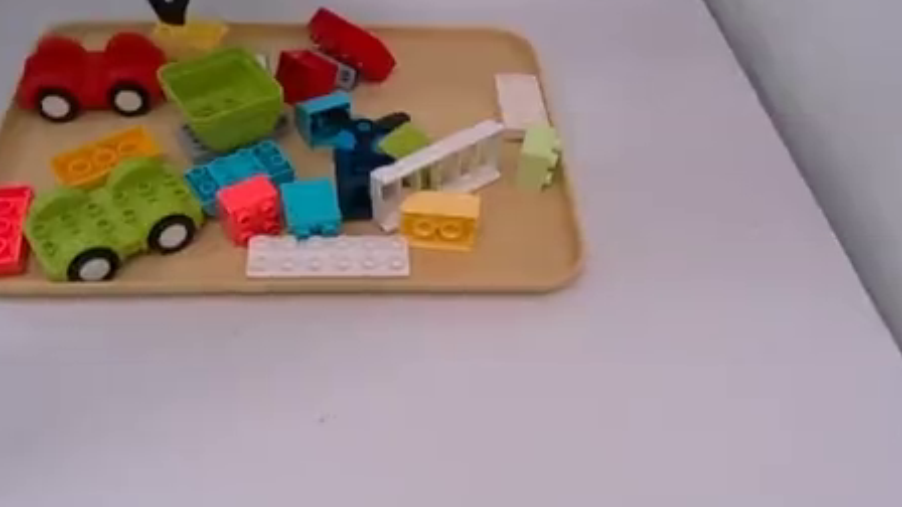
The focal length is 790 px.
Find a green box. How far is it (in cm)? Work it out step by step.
Pixel: (230, 99)
Endpoints: (181, 114), (275, 78)
Apparent size = sqrt((275 - 181)^2 + (114 - 78)^2) = 101 px
Actual size ≈ 6.9 cm
Distance = focal length * actual size / apparent size = 790 * 6.9 / 101 = 54.0 cm
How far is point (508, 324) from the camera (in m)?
0.47
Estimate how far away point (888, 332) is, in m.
0.49
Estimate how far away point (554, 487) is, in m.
0.41
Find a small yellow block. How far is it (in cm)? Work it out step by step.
Pixel: (184, 41)
Endpoints: (154, 39), (222, 39)
Apparent size = 222 - 154 = 68 px
Actual size ≈ 5.0 cm
Distance = focal length * actual size / apparent size = 790 * 5.0 / 68 = 58.1 cm
